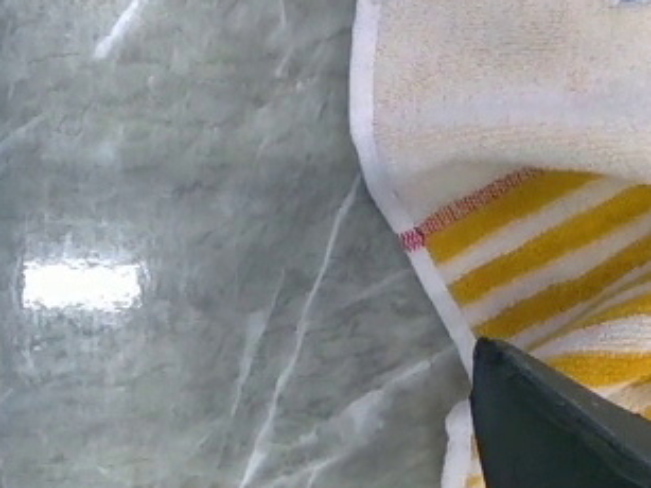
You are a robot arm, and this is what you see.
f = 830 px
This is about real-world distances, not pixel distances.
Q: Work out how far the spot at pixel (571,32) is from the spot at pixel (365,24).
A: roughly 5.6 centimetres
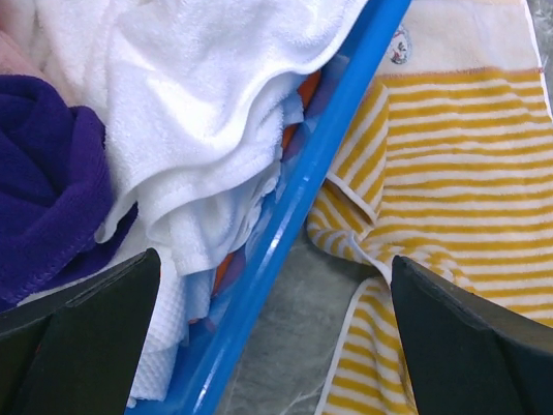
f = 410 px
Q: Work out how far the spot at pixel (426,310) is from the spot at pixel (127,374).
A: roughly 9.0 centimetres
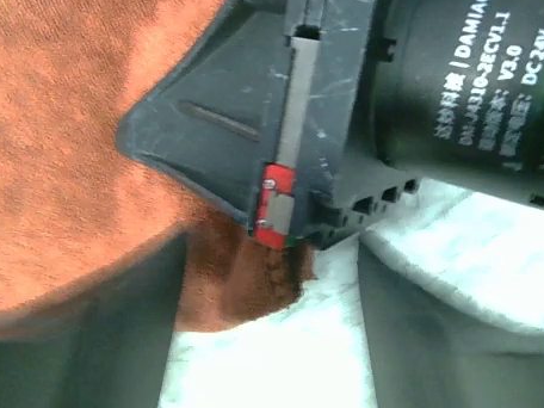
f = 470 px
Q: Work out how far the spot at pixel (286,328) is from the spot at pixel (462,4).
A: roughly 15.8 centimetres
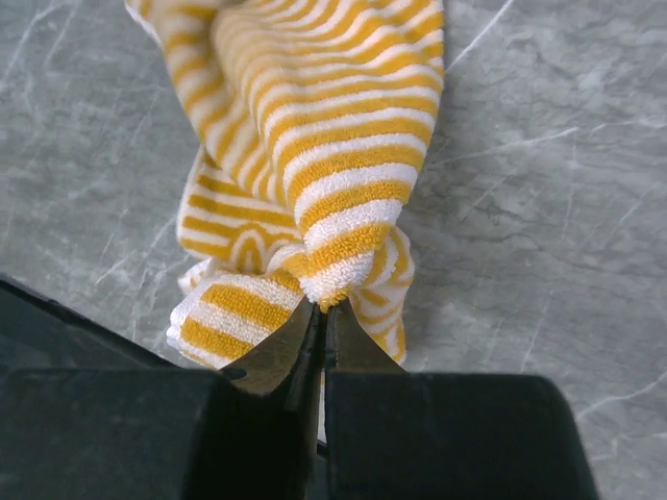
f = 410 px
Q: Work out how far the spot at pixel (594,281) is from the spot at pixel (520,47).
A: roughly 15.3 centimetres
